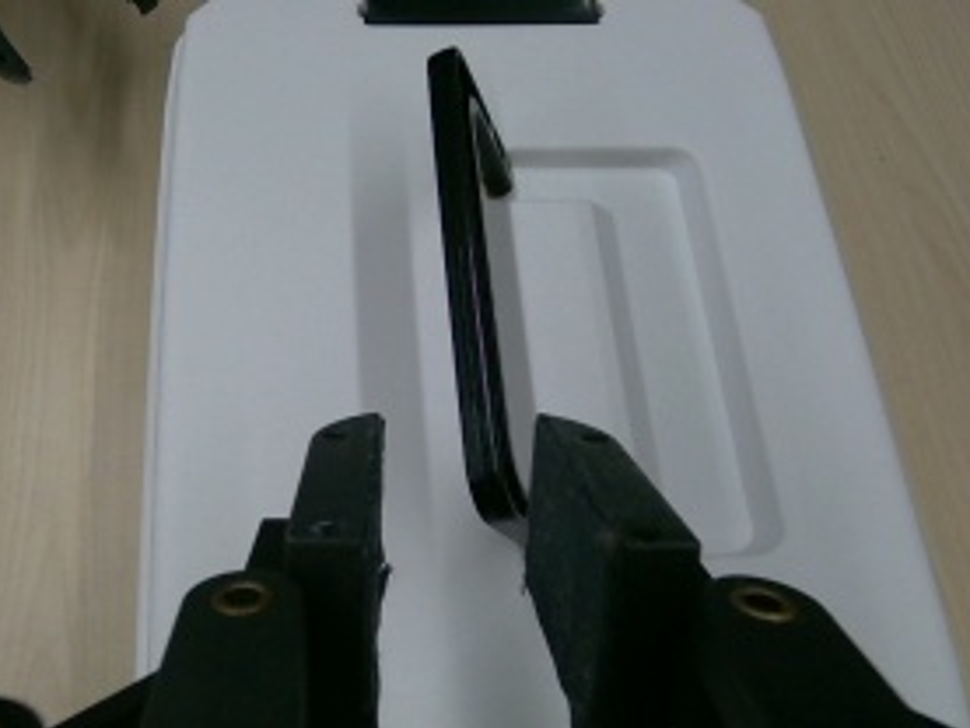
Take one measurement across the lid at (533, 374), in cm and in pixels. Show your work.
Physical span ≈ 17.8 cm
Endpoints: (149, 448), (857, 312)
Span in pixels = √((857 − 149)² + (448 − 312)²) = 721 px
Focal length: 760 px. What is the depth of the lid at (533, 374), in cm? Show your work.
Depth = focal length × physical span ÷ span in pixels = 760 × 17.8 ÷ 721 = 18.8 cm
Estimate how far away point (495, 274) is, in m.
0.19
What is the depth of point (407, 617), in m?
0.16
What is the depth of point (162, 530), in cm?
16.4
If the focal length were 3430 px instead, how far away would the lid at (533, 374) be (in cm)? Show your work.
Depth = focal length × physical span ÷ span in pixels = 3430 × 17.8 ÷ 721 = 84.7 cm
